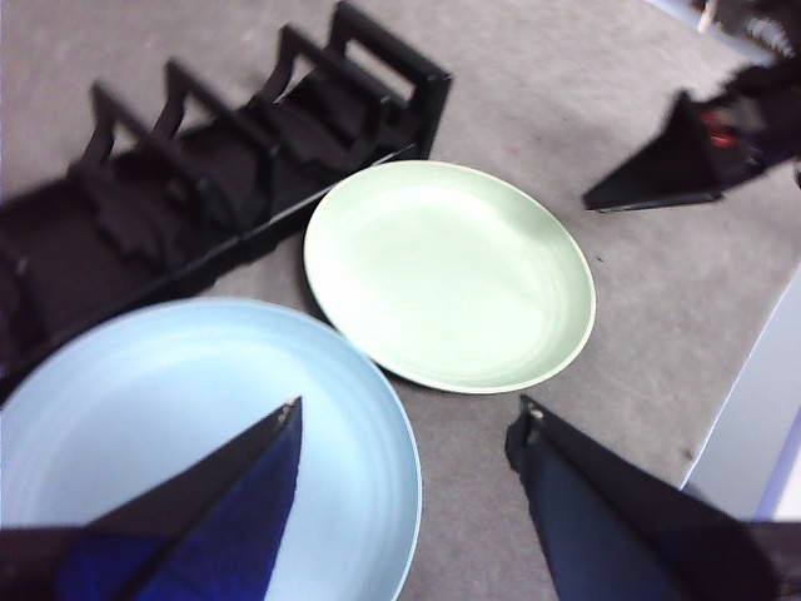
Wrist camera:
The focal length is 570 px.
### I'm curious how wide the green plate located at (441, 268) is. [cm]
19.8 centimeters

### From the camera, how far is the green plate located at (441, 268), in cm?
40.5 centimeters

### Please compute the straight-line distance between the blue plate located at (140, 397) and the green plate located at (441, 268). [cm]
20.8 centimeters

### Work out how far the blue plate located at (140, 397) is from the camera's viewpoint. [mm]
308 millimeters

